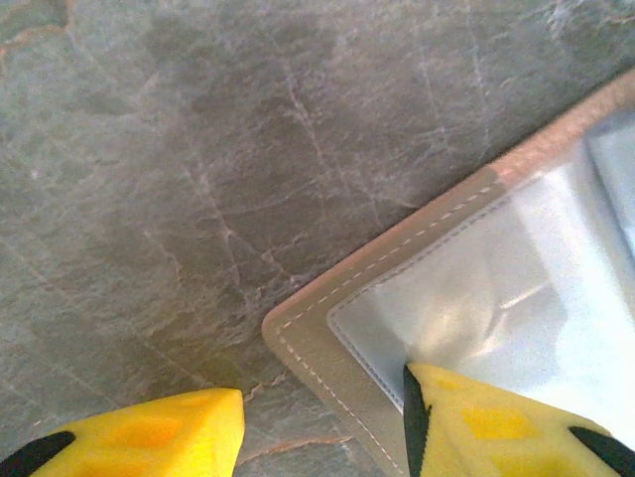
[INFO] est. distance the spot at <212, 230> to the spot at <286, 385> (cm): 4.2
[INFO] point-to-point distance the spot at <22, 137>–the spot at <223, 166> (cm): 3.3
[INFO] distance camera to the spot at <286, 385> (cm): 9.2
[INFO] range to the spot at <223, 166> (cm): 7.1
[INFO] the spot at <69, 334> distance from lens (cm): 7.9
